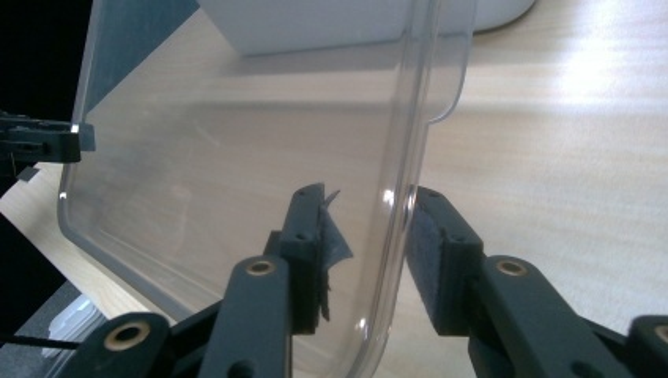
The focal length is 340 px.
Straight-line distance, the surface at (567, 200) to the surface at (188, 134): eleven inches.
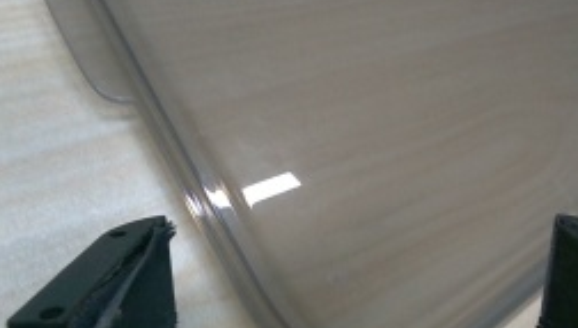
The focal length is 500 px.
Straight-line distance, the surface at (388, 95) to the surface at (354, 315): three inches.
